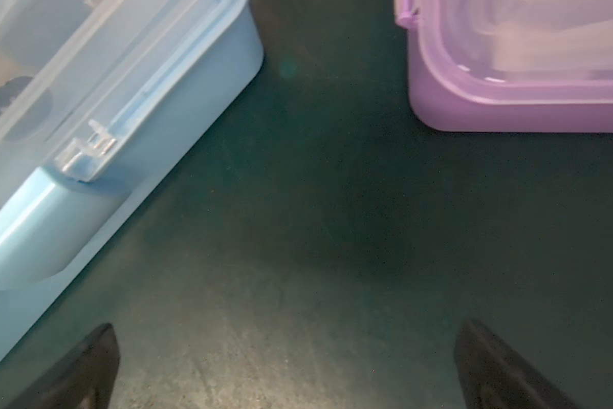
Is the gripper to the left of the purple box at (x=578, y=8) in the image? Yes.
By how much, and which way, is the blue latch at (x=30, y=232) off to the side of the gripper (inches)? 3.6 in left.
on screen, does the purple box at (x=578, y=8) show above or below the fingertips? Above.
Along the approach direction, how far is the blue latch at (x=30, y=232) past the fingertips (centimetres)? Approx. 3.9 cm.
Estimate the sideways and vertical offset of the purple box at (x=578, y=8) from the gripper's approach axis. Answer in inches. 3.7 in right, then 3.1 in up.
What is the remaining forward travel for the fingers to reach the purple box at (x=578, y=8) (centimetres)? Approx. 5.2 cm.
